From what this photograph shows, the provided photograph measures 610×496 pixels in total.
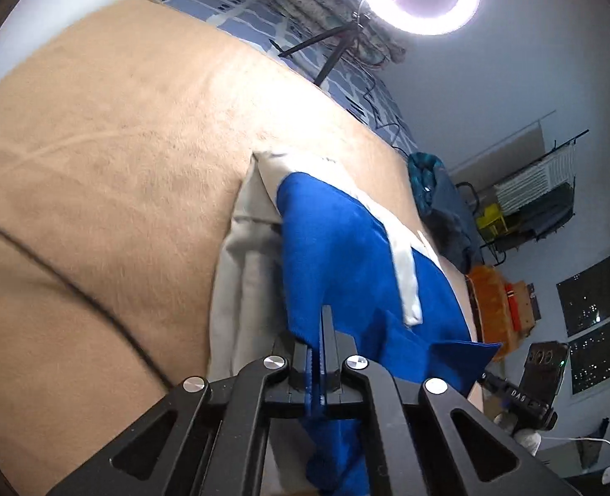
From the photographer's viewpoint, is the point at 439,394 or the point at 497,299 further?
the point at 497,299

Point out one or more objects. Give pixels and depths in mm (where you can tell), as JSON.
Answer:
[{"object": "ring light", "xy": [419, 5]}, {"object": "black cable", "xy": [84, 296]}, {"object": "tan blanket", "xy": [117, 159], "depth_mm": 152}, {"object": "orange basket", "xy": [490, 299], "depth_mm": 1510}]

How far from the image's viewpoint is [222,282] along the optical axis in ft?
0.54

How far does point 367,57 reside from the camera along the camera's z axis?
2.794ft

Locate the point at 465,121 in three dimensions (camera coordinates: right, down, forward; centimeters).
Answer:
(134.7, -107.1, 165.0)

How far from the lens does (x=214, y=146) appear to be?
0.22 meters

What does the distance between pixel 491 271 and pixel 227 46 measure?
2081 millimetres

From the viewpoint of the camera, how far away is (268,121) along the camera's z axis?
295 millimetres

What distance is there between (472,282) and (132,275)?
2.09 m

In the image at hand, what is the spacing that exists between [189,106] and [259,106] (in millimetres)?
104

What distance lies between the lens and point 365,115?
649 millimetres

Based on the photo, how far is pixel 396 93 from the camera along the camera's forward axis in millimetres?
1523

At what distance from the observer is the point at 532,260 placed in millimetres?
2475

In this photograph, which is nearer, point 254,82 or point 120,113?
point 120,113

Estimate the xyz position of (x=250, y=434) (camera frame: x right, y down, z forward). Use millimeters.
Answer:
(-14, 45, 49)

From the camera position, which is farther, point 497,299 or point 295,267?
point 497,299

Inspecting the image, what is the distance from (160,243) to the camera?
16.0 centimetres

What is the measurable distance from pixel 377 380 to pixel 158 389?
13.5cm
